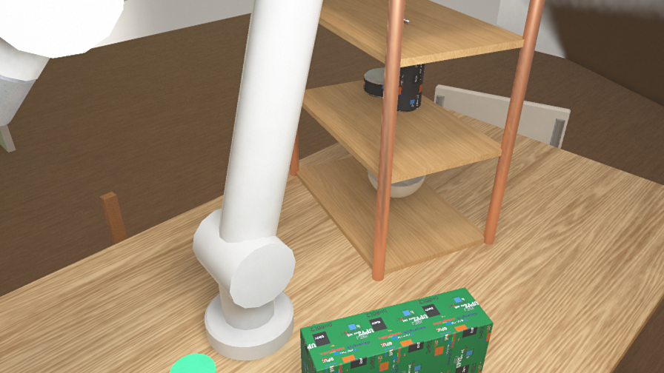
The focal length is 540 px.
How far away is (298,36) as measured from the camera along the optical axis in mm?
580

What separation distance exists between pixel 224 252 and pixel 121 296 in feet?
0.924

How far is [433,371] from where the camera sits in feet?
1.999

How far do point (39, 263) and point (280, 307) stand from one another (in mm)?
1917

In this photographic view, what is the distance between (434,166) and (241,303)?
0.355 metres

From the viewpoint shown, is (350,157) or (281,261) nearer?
(281,261)

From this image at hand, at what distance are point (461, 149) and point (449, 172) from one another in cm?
32.1

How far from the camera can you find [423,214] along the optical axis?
102.6 centimetres

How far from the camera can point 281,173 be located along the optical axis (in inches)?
25.71

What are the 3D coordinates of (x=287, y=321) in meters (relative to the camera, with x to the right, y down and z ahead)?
(-0.064, 0.192, 0.760)

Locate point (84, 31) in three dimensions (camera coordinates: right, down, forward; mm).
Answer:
(-179, -112, 386)

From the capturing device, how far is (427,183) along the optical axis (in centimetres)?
114.5

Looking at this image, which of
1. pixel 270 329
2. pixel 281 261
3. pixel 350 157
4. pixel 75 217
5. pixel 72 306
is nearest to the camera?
pixel 281 261

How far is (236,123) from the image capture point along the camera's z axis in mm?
637

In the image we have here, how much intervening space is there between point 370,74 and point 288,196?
11.63 inches

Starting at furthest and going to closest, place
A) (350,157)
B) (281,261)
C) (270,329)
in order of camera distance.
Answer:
(350,157) → (270,329) → (281,261)

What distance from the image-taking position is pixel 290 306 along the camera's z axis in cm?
78.6

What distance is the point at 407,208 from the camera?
1045 millimetres

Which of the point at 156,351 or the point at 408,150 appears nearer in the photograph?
the point at 156,351

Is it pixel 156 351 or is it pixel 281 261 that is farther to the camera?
pixel 156 351

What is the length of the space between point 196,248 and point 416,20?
492mm

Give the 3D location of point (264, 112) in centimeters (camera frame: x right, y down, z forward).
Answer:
(-7.6, -8.4, 60.7)

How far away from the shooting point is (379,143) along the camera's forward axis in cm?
88.7
